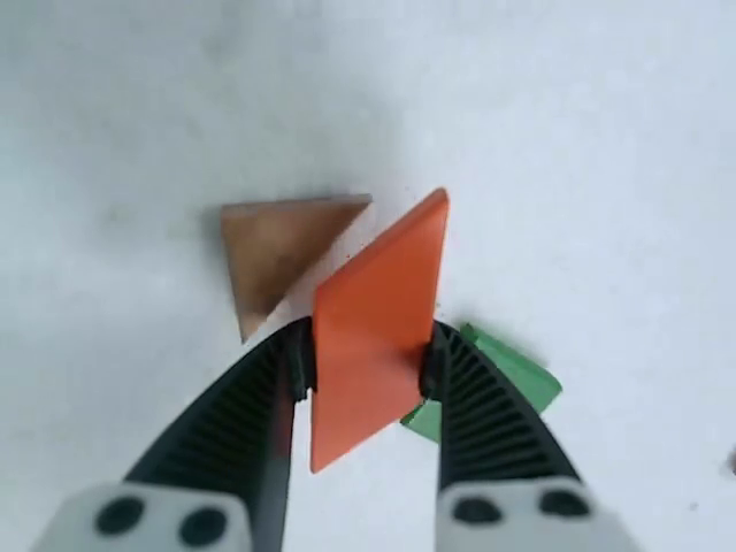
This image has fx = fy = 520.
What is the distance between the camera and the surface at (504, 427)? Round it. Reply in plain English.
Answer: The surface at (504, 427) is at a depth of 10 centimetres.
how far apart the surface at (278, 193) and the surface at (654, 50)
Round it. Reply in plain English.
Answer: Between the surface at (278, 193) and the surface at (654, 50), the distance is 10 centimetres.
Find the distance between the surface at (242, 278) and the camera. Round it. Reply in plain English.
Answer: From where the picture was taken, the surface at (242, 278) is about 13 centimetres away.
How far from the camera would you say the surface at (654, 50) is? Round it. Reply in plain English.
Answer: In this image, the depth of the surface at (654, 50) is roughly 13 centimetres.
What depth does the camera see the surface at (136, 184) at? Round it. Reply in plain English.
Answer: Relative to the camera, the surface at (136, 184) sits at a depth of 12 centimetres.
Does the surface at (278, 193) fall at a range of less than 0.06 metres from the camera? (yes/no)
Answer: no
